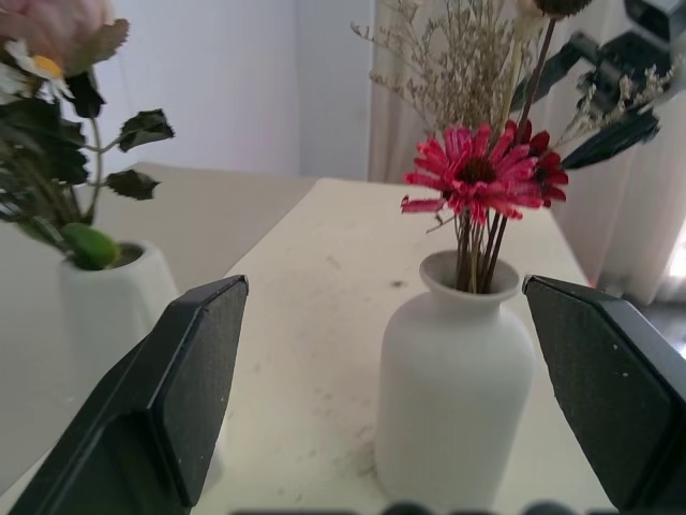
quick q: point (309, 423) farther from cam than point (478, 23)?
yes
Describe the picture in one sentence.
A black gripper is open around a white vase holding a pinkish-red flower and dried stems, with another white vase of flowers to the left and part of another robotic gripper in the background.
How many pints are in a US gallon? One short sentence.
There are 8 US pints in a US gallon.
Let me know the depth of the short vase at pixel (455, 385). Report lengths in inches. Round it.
7 inches
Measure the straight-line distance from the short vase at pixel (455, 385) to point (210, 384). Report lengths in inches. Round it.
5 inches
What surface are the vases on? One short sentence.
They are on a pale, off-white tabletop with some dark marks.
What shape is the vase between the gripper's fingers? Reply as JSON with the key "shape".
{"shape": "rounded bottle shape with a narrow neck and flared rim"}
